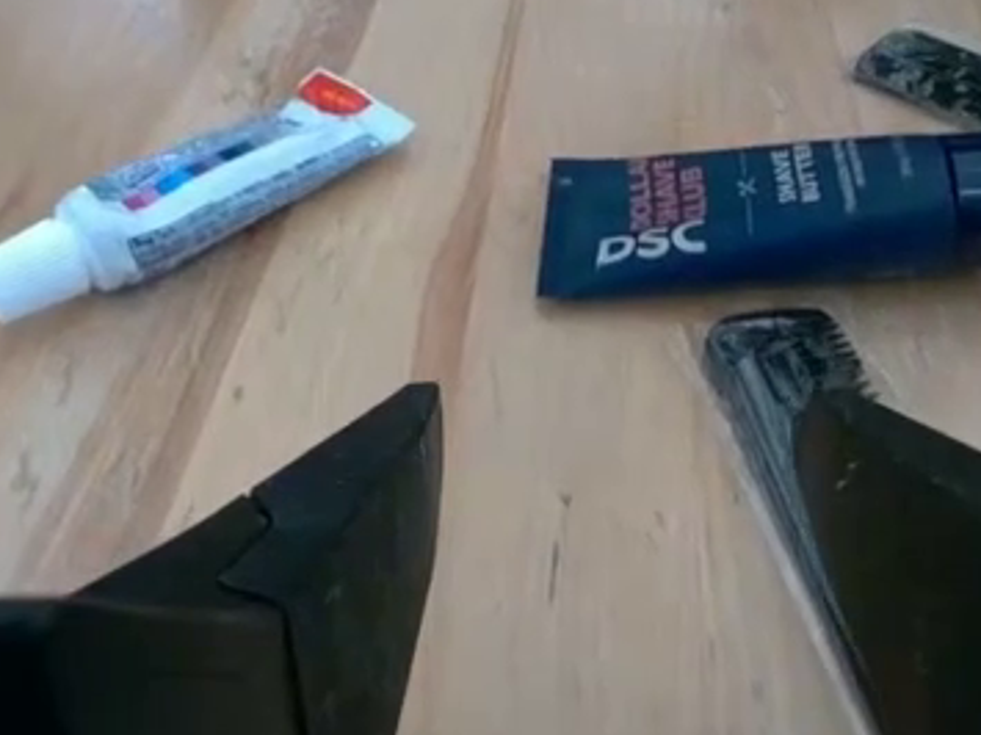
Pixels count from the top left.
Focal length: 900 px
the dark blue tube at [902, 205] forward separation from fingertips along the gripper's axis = 7.6 centimetres
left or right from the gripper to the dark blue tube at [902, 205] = right
